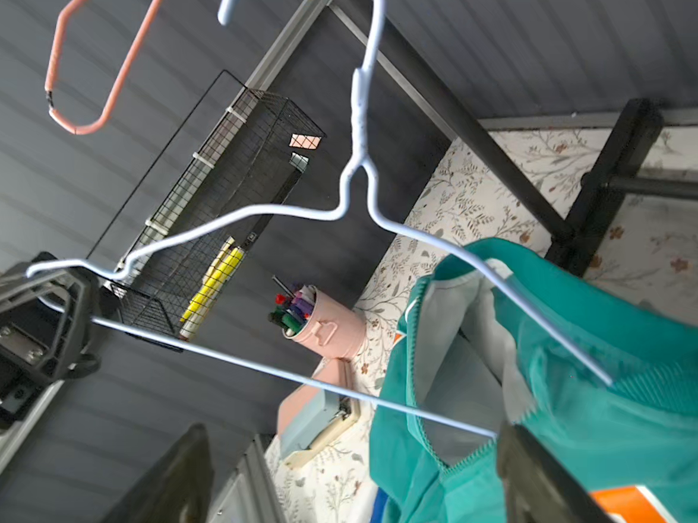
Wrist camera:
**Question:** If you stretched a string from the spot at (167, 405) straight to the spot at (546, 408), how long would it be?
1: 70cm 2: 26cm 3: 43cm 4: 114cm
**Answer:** 1

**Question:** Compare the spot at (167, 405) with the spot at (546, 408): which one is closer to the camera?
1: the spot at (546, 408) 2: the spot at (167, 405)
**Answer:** 1

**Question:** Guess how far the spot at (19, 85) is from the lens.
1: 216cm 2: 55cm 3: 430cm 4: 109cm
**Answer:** 2

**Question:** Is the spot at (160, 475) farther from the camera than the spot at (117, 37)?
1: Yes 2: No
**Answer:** 2

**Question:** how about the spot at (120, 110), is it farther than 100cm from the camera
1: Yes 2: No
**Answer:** 2

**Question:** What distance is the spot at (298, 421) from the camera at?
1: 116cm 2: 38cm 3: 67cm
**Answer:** 3

